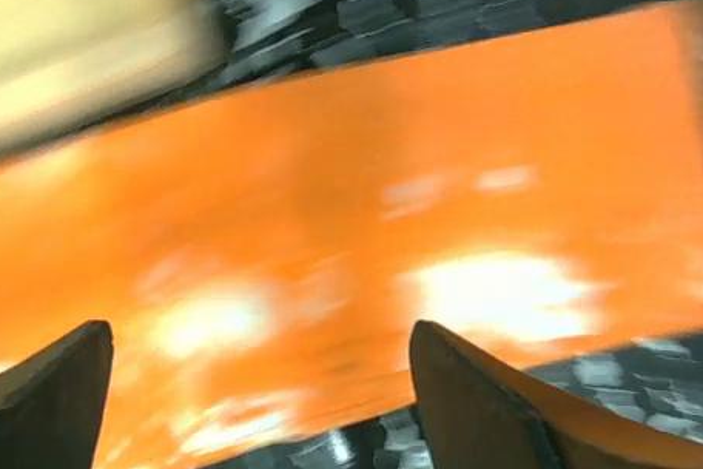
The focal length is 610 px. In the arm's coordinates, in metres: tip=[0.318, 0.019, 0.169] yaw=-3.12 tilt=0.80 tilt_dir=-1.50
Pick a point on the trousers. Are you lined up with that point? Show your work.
Trousers: pixel (307, 232)
Going straight down, the gripper lands at: (281, 273)
Error right in the image ≈ 0.013 m
Error up in the image ≈ 0.021 m
Image right, in the arm's axes = (cos(yaw), sin(yaw)) = (cos(-3.12), sin(-3.12)) = (-1.000, -0.022)
Image up, in the arm's axes = (-sin(yaw), cos(yaw)) = (0.022, -1.000)
Move = error right * image right + error up * image up = 0.013 * (-1.000, -0.022) + 0.021 * (0.022, -1.000) = (-0.013, -0.021) m
New position = tip + move = (0.318, 0.019) + (-0.013, -0.021) = (0.305, -0.002) m
Distance to move = sqrt((-0.013)^2 + (-0.021)^2) = 0.025 m
Lined up (within 0.02 m)? 0.025 >= 0.02, so no
